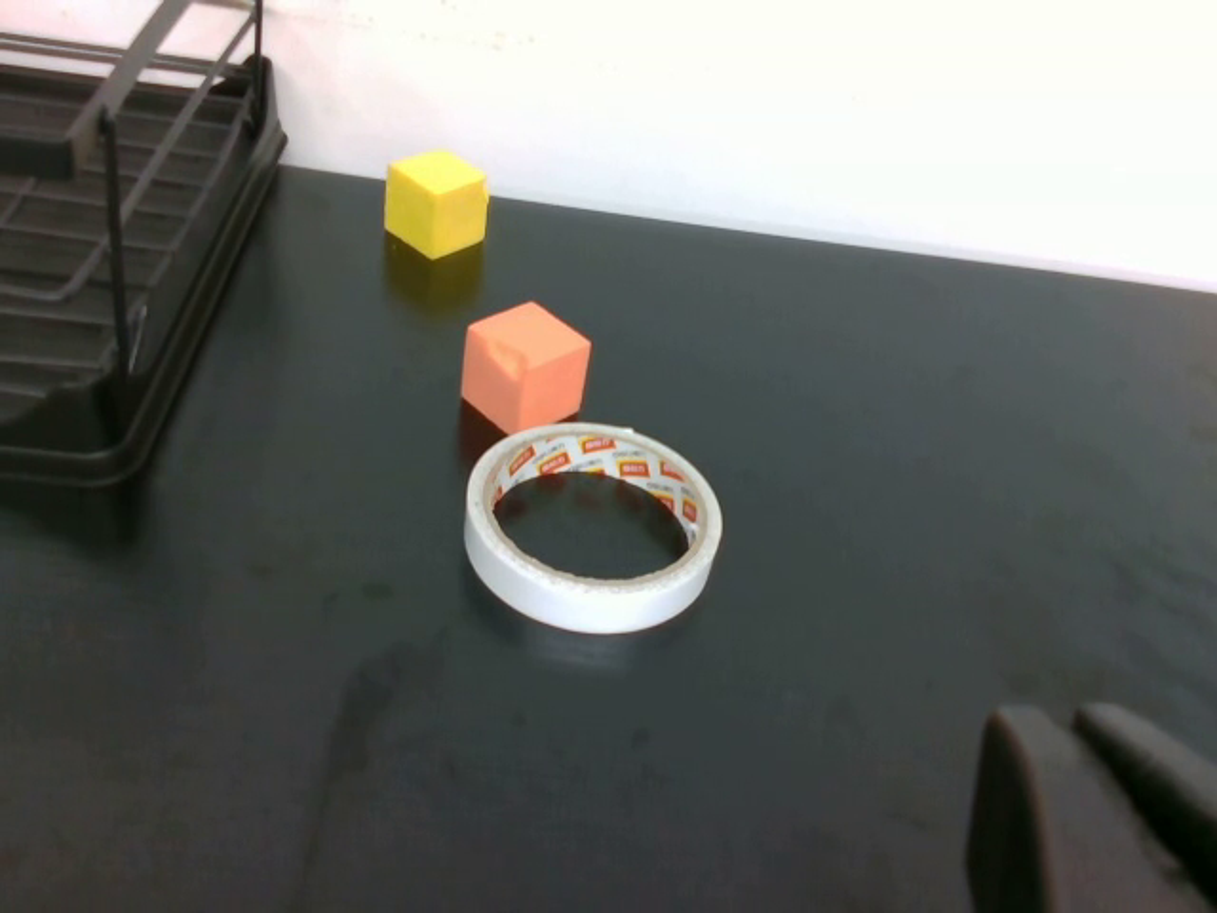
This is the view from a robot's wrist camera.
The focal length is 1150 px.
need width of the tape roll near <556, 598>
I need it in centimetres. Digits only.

8.8

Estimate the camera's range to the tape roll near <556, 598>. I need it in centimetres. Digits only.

38.0

